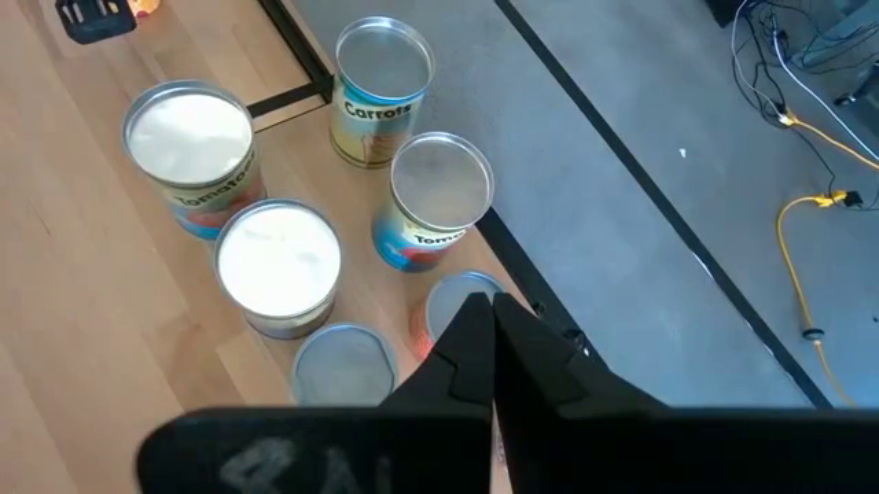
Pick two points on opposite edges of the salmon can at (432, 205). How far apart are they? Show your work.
True size ≈ 6.1 cm
Edges: (392, 168), (463, 234)
Apparent size = √((463 − 392)² + (234 − 168)²) = 97 px
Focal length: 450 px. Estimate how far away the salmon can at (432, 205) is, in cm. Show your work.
Depth = focal length × true size ÷ apparent size = 450 × 6.1 ÷ 97 = 28.3 cm
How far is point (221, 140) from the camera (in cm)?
25.6
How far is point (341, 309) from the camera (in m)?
0.339
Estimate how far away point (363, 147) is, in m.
0.349
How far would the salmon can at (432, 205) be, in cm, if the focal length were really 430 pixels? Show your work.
Depth = focal length × true size ÷ apparent size = 430 × 6.1 ÷ 97 = 27.0 cm
